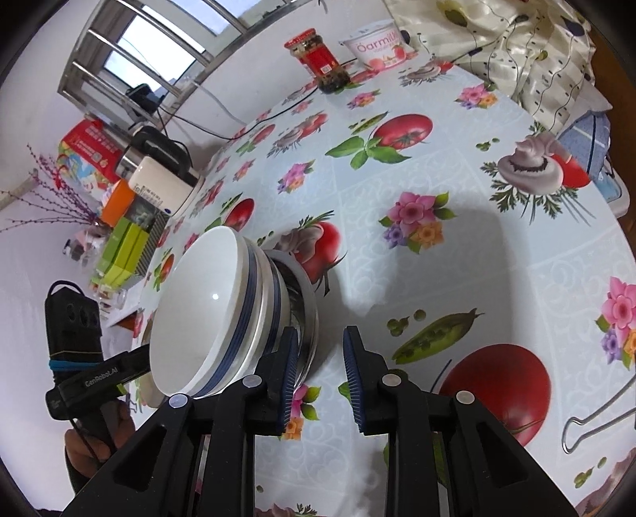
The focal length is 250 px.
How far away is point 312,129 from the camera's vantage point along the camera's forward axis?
1.092ft

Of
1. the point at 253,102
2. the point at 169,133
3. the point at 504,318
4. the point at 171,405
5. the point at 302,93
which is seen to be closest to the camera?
the point at 171,405

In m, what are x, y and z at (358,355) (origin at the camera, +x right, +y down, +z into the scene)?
(0.017, 0.035, 0.095)

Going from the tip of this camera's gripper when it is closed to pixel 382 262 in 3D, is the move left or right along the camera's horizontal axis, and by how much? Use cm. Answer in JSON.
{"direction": "right", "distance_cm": 4.5}

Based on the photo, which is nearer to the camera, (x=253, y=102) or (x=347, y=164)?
(x=347, y=164)

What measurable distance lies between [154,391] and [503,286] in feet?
1.29

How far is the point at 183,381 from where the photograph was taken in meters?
0.13

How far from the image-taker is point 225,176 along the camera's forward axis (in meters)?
0.47

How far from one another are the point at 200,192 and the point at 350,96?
415 millimetres

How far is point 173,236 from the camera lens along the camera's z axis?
515 mm

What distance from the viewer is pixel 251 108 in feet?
1.88

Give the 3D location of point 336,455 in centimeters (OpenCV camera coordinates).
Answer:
(1.2, 12.0, 12.5)

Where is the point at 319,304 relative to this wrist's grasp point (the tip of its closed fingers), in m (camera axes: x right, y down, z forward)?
(0.000, -0.011, 0.058)

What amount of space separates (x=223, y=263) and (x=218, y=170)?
474 millimetres

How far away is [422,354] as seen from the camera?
0.420 feet

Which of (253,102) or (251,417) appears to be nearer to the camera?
(251,417)

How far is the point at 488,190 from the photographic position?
0.459ft

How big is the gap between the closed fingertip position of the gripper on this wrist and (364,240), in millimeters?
91

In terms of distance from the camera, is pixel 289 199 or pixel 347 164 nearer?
pixel 347 164

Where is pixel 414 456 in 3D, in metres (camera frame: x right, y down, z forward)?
(0.024, 0.045, 0.044)

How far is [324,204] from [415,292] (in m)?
0.13

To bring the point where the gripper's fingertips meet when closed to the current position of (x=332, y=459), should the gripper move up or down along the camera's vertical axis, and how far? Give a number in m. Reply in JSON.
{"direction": "down", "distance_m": 0.087}

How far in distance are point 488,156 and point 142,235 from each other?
0.82m

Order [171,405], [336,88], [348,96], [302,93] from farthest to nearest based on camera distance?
[302,93] > [336,88] > [348,96] > [171,405]

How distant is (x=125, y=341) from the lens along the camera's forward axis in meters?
0.95

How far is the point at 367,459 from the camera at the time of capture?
114mm

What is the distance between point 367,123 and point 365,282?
0.686 ft
